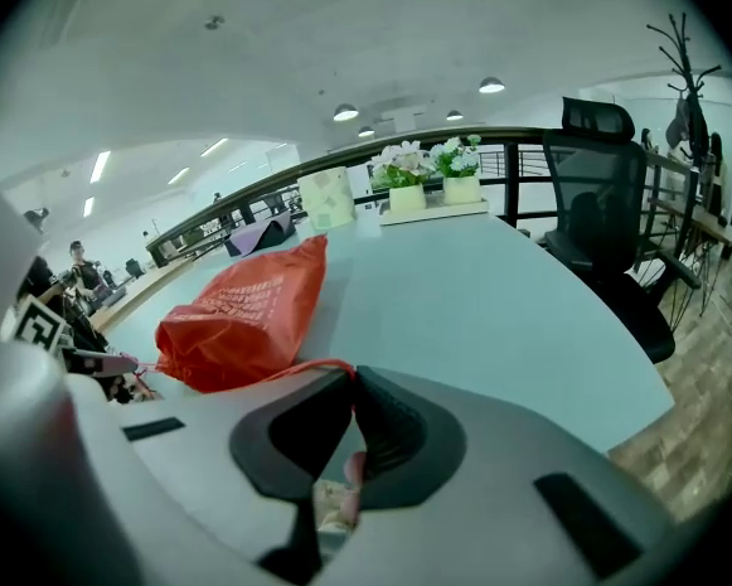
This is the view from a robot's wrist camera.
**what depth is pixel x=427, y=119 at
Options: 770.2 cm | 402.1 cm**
402.1 cm

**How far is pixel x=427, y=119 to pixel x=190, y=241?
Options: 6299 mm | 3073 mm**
6299 mm

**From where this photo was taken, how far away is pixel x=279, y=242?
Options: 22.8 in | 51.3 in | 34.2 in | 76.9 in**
22.8 in

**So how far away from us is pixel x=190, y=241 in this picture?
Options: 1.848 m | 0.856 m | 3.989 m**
1.848 m

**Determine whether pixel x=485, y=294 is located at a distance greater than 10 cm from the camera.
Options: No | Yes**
Yes

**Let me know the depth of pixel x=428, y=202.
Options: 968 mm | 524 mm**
524 mm

